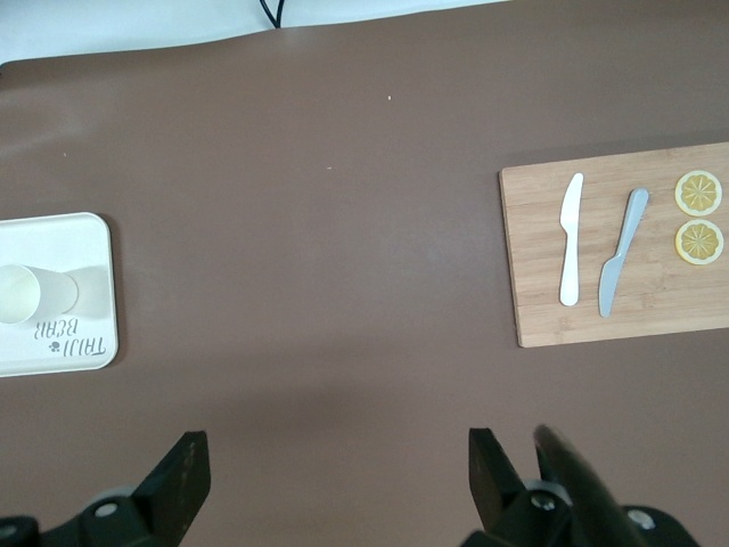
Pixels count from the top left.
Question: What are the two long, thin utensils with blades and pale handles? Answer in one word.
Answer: Knives

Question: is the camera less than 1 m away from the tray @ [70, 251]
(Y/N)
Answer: Y

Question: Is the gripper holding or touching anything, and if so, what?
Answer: Nothing

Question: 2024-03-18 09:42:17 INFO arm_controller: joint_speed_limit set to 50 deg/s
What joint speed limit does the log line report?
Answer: The joint speed limit was set to 50 deg/s.

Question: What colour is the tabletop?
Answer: The tabletop is brown.

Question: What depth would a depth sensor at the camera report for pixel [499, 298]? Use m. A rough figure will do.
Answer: approximately 0.59 m

